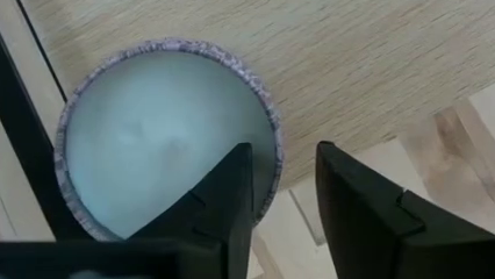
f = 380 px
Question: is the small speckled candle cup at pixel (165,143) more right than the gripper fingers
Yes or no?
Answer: No

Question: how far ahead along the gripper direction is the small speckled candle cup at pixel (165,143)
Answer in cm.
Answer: Around 1.2 centimetres

